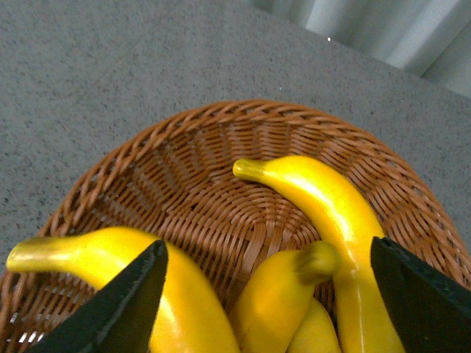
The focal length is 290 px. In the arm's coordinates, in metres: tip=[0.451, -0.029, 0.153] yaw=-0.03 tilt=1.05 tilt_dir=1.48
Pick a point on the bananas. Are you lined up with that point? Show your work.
Bananas: pixel (327, 202)
Where the gripper would land if lowered vertically: (226, 296)
Error right in the picture ≈ 0.065 m
Error up in the picture ≈ 0.059 m
Picture right, in the arm's axes = (cos(yaw), sin(yaw)) = (cos(-0.03), sin(-0.03)) = (1.000, -0.030)
Picture up, in the arm's axes = (-sin(yaw), cos(yaw)) = (0.030, 1.000)
Move = error right × picture right + error up × picture up = 0.065 × (1.000, -0.030) + 0.059 × (0.030, 1.000) = (0.067, 0.057) m
New position = tip + move = (0.451, -0.029) + (0.067, 0.057) = (0.518, 0.028) m
Distance to move = √(0.067² + 0.057²) = 0.088 m
Lined up (within 0.02 m)? 0.088 ≥ 0.02, so no
